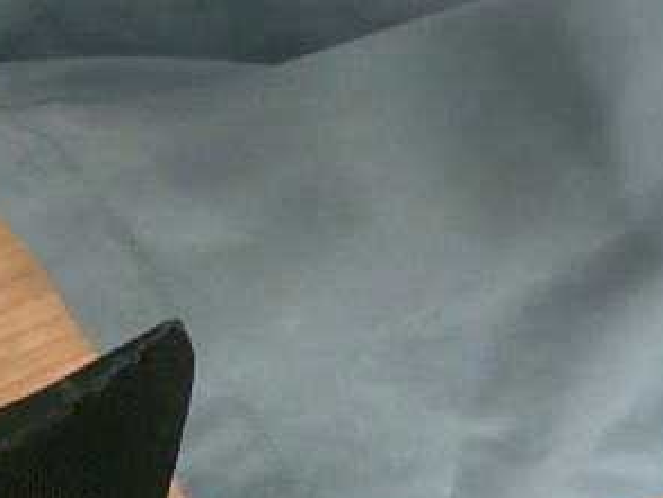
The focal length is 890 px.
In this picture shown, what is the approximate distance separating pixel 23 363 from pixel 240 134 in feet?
0.28

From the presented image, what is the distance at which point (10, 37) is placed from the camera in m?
0.19

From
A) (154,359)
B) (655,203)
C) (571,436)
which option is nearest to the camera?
(154,359)

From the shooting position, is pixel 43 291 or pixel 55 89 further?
pixel 43 291

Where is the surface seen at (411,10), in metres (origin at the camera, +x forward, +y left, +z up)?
(0.167, -0.015, 0.045)

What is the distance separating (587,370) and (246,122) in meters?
0.09

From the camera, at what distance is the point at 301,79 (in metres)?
0.18

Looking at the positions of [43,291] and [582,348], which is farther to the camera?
[43,291]

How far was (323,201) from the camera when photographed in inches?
7.48

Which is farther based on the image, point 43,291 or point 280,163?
point 43,291

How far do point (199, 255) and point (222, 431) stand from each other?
49 mm

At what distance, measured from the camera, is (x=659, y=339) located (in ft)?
0.62

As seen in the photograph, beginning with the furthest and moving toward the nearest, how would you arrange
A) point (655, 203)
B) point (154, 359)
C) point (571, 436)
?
point (571, 436) → point (655, 203) → point (154, 359)

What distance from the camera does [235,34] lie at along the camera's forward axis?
177 mm

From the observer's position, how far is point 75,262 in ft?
0.69

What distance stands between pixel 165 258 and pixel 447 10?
84 mm

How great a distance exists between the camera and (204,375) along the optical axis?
219mm

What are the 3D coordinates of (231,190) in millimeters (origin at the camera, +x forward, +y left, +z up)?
(193, 21, 12)

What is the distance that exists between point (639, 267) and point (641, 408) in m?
0.04

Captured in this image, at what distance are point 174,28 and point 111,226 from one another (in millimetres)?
49

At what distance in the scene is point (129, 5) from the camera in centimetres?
17.8

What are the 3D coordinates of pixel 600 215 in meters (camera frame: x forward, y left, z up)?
(0.178, -0.056, 0.007)

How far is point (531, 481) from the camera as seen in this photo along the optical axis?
0.21 metres
